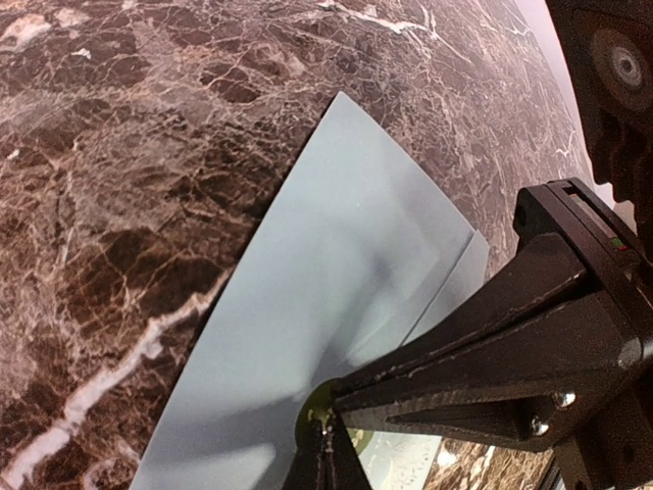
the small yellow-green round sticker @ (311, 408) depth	9.5 centimetres
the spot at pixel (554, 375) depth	6.2 centimetres
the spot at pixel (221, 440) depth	8.1 centimetres
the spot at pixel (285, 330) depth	9.8 centimetres
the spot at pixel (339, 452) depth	7.2 centimetres
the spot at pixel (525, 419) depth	8.9 centimetres
